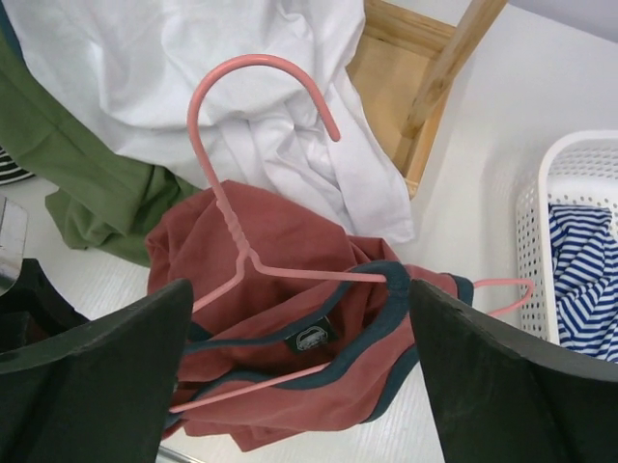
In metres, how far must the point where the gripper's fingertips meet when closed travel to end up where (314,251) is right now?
0.203

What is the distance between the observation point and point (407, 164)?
440 mm

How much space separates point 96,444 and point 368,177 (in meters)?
0.363

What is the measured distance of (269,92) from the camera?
1.170ft

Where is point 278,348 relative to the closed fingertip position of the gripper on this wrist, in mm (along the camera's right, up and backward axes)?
(-20, -68, -143)

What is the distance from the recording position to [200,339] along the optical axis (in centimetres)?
35.0

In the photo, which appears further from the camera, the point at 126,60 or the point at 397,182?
the point at 397,182

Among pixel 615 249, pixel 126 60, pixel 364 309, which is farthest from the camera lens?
pixel 615 249

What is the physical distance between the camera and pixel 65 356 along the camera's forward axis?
0.243 ft

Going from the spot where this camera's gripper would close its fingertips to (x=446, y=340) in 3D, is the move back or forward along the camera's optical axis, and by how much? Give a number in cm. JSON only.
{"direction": "back", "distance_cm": 3.7}

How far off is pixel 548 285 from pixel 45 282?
402 mm

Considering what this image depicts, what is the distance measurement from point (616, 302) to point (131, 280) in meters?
0.543

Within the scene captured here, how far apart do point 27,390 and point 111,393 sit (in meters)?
0.029

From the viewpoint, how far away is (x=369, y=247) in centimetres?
39.3

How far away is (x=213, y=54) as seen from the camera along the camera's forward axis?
368 millimetres

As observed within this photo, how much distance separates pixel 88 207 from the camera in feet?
1.261

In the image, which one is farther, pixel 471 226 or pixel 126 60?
pixel 471 226

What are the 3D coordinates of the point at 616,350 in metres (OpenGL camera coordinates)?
(0.336, -0.127, -0.408)

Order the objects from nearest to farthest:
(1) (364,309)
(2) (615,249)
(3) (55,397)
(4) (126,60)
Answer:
(3) (55,397), (1) (364,309), (4) (126,60), (2) (615,249)

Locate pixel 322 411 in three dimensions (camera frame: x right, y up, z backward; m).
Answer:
(0.010, -0.140, -0.299)

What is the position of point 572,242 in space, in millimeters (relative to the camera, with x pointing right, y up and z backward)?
(292, -9, -415)

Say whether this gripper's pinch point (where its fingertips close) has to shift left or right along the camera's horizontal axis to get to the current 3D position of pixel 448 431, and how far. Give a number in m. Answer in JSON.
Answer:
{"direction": "right", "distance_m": 0.045}

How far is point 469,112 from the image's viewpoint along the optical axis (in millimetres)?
503

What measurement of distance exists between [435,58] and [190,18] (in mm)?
322

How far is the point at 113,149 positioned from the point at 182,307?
308mm

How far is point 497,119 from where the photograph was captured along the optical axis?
0.503 metres

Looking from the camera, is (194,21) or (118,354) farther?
(194,21)
